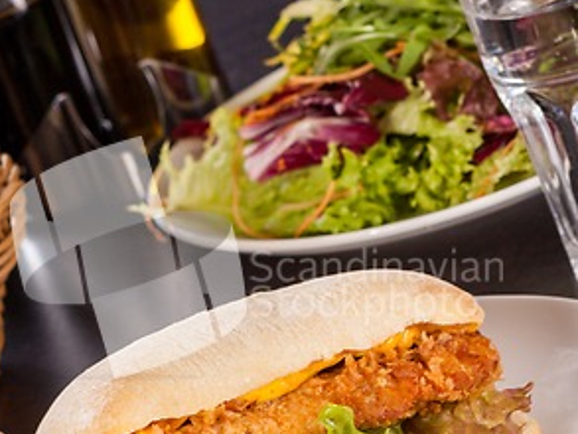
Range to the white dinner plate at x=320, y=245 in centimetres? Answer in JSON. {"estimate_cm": 107.8}
